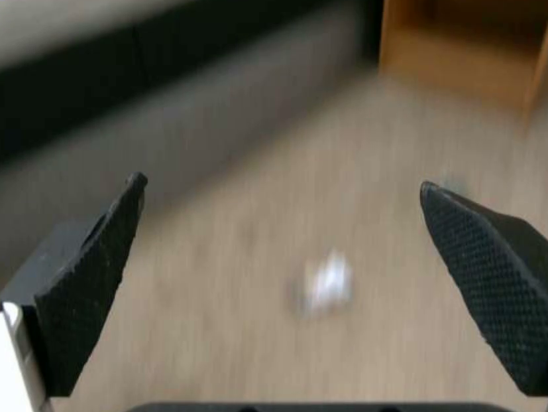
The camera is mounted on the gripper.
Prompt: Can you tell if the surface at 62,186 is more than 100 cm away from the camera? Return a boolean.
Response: false

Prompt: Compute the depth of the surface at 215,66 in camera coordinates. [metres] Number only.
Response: 0.663

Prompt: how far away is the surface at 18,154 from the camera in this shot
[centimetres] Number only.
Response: 50.2

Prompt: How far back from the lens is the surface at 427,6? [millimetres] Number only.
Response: 1019

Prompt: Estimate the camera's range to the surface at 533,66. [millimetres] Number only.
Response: 730

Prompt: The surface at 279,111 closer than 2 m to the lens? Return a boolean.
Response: true

